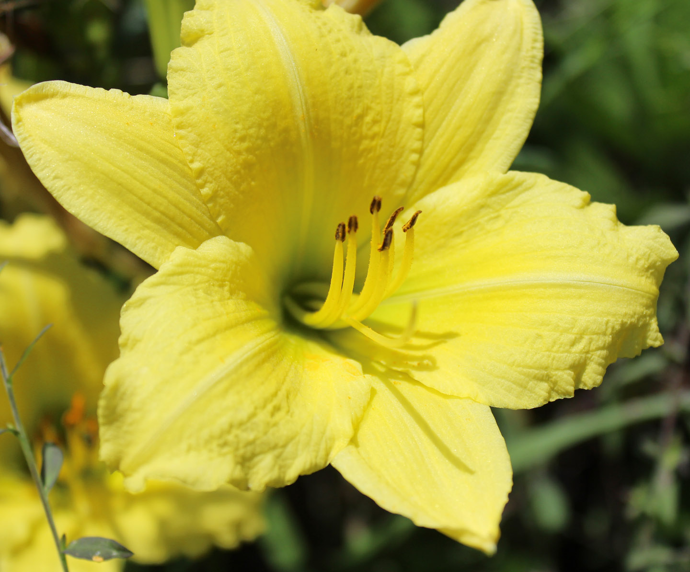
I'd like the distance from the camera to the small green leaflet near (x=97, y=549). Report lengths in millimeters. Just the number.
186
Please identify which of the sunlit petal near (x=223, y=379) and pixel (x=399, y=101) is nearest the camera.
sunlit petal near (x=223, y=379)
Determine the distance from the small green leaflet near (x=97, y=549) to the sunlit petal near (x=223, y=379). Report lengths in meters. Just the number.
0.040
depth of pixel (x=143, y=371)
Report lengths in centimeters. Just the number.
17.7
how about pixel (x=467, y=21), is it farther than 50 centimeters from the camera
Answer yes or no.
no
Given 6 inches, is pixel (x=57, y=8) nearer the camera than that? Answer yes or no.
no
